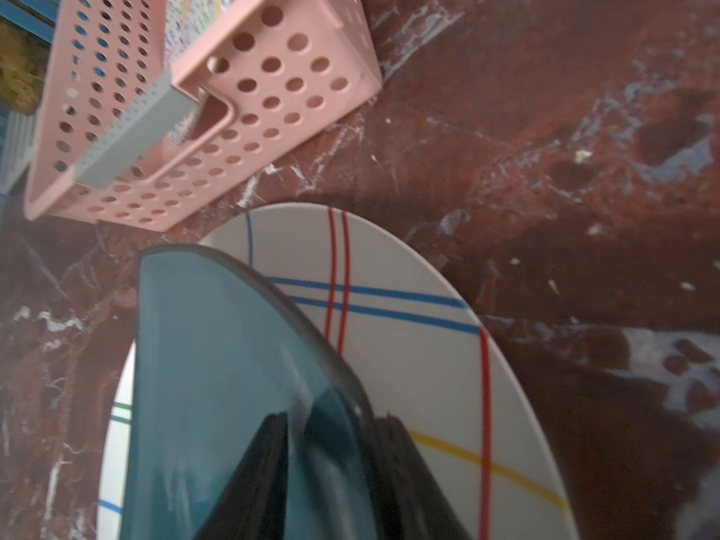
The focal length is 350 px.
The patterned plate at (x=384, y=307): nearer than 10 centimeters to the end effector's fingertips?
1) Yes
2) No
1
